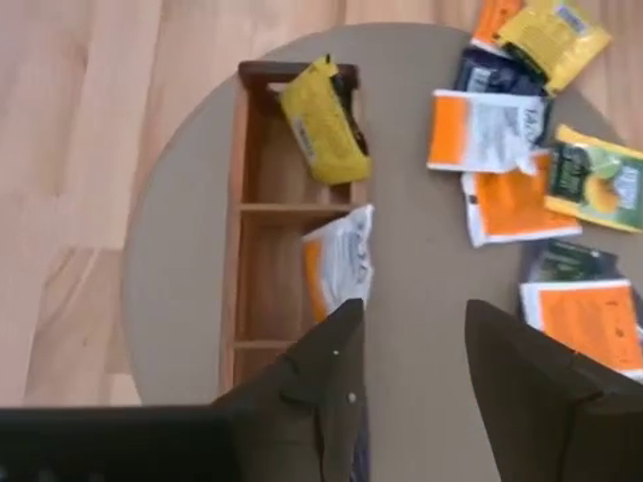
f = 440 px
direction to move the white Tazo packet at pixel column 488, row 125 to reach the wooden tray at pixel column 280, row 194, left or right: left
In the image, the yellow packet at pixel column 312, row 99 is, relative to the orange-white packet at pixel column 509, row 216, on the left.
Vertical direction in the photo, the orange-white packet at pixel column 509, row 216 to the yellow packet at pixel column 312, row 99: up.
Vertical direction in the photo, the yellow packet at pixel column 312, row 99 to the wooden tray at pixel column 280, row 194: down.
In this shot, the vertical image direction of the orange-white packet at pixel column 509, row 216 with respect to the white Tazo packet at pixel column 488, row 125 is down.
